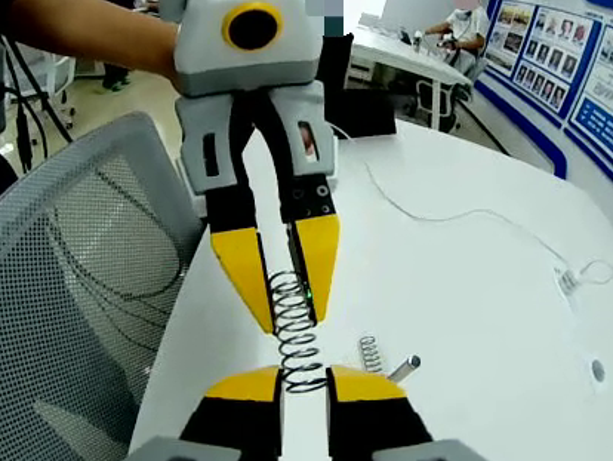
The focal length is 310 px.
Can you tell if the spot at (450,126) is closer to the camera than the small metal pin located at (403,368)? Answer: no
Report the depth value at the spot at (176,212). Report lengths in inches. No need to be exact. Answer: 14
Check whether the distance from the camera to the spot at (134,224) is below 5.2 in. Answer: no
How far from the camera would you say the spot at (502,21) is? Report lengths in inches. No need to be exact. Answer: 110
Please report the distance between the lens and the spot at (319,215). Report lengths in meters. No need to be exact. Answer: 0.15
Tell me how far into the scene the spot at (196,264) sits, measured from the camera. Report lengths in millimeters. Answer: 328
